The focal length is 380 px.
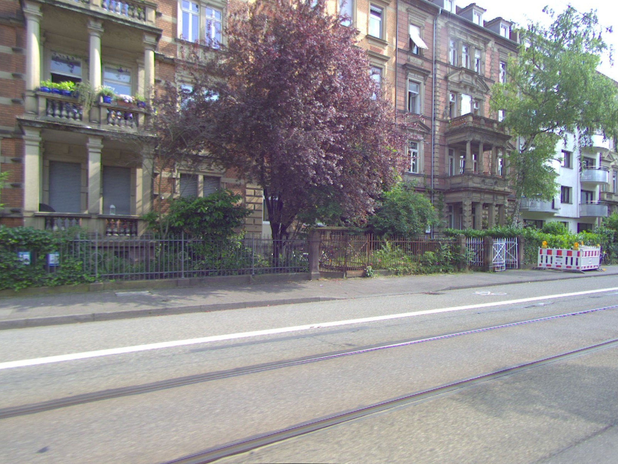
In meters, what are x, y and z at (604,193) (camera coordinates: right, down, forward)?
(28.02, -3.53, 36.85)

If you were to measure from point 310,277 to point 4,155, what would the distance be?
444 inches

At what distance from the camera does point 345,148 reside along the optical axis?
37.9ft

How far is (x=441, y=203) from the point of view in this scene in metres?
24.7

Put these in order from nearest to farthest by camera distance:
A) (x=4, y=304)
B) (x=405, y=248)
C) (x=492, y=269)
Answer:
(x=4, y=304) < (x=405, y=248) < (x=492, y=269)

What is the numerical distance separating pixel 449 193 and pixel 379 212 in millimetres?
7940

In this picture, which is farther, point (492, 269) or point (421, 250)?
point (492, 269)

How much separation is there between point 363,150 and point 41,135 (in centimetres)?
1107

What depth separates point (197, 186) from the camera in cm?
1652

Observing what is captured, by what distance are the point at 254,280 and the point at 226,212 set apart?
2.09 m

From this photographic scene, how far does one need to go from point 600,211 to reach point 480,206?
15.2m

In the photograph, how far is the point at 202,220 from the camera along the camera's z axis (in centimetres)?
1035

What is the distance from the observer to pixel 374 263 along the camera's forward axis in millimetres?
14260

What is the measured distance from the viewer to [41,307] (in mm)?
7095

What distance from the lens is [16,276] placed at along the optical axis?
8370 millimetres

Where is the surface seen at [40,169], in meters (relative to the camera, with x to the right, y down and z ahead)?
(-9.57, -2.13, 13.32)

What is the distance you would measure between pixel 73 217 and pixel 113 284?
446cm

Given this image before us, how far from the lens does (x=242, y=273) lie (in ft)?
36.7

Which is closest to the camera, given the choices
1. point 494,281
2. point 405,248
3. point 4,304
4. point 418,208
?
point 4,304

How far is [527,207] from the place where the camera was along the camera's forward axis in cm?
3019

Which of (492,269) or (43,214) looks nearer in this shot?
(43,214)

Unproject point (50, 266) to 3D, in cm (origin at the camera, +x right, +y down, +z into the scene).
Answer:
(-699, 89, 1011)
